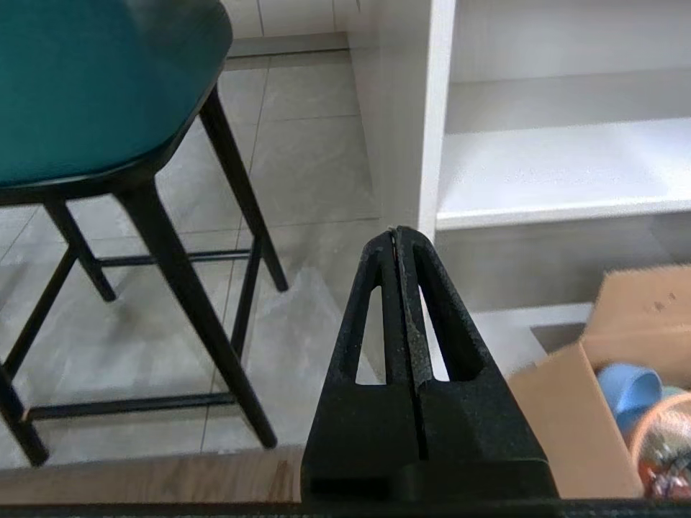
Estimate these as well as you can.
[request] How far is the spot at column 313, row 88 to the spot at column 223, row 281? I need it in centimeters.
[reply] 103.0
[request] Measure how far the spot at column 301, row 346 and the spot at column 33, row 398 are from each other. I need it in centimeters.
[reply] 51.8
[request] In terms of distance to the camera, which is greater: the spot at column 54, row 24 or the spot at column 301, row 346?
[reply] spot at column 301, row 346
[request] Checking: how far is the spot at column 322, row 208 from the spot at column 108, row 114? I need it in centimeters.
[reply] 87.4
[request] Nearer to camera: the spot at column 223, row 281, or the spot at column 313, row 88?
[reply] spot at column 223, row 281
[request] Would you say the spot at column 322, row 208 is behind the spot at column 33, row 398, depth-wise, from the camera's view?
[reply] Yes.
[request] the spot at column 108, row 114 further than 70 cm from cam
[reply] No.
